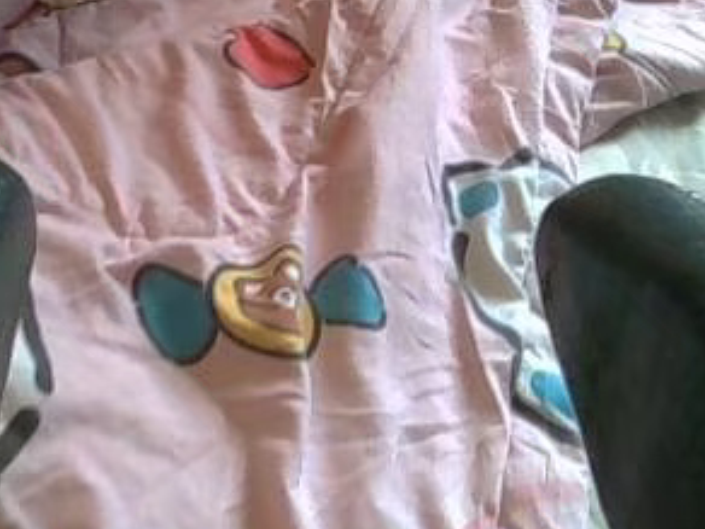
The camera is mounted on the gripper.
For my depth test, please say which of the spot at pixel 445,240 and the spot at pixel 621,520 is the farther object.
Of the spot at pixel 445,240 and the spot at pixel 621,520, the camera is farther from the spot at pixel 445,240.
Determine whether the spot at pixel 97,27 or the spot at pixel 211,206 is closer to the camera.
In the depth comparison of the spot at pixel 97,27 and the spot at pixel 211,206, the closer one is the spot at pixel 211,206.
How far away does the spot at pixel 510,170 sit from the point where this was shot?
The picture puts the spot at pixel 510,170 at a depth of 0.616 m.
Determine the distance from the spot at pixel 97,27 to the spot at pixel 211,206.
The vector from the spot at pixel 97,27 to the spot at pixel 211,206 has a length of 0.187 m.
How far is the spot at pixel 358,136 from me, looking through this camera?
From the viewpoint of this photo, the spot at pixel 358,136 is 0.574 m away.
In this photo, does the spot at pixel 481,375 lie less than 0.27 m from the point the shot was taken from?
No
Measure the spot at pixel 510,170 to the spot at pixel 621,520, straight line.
Straight-line distance, the spot at pixel 510,170 to the spot at pixel 621,520: 0.534 m.
